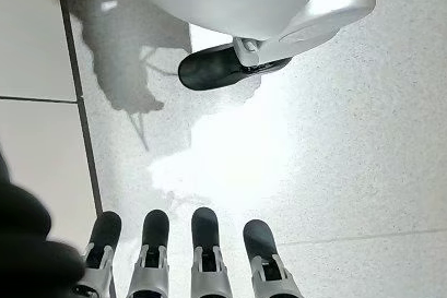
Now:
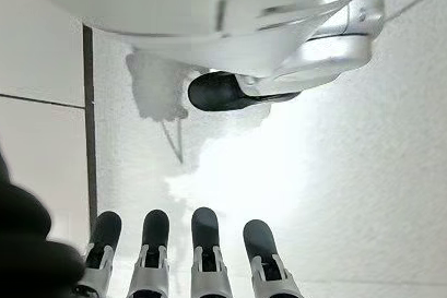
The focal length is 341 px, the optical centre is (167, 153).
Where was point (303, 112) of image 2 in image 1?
[293, 80]
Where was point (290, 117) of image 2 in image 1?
[280, 86]
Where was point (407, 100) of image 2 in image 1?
[393, 56]
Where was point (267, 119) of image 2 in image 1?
[257, 92]
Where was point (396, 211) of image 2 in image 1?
[392, 165]
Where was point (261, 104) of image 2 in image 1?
[252, 76]
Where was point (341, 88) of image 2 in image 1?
[329, 51]
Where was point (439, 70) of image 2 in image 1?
[421, 22]
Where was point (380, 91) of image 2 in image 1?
[367, 49]
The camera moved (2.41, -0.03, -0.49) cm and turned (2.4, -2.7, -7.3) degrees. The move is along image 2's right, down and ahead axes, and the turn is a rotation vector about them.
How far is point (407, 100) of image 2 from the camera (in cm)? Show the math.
Match in image 1: (393, 56)
Lens distortion: too large to triangulate
Depth ≈ 56.1 cm
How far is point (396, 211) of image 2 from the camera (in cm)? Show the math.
Match in image 1: (392, 165)
Lens distortion: too large to triangulate
Depth ≈ 57.5 cm
